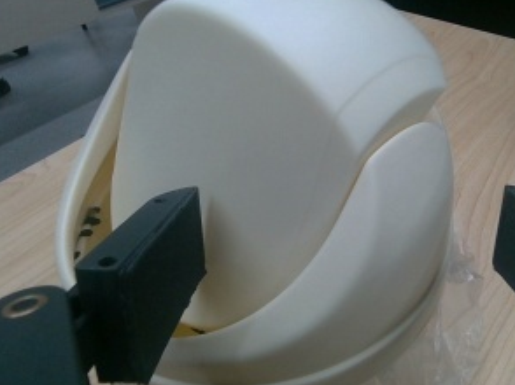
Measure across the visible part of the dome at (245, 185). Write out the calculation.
True span ≈ 12.0 cm
Edges: (67, 185), (451, 185)
Span in the image = 451 − 67 = 384 px
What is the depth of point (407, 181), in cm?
8.7
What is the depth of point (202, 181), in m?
0.098
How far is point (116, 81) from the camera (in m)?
0.131
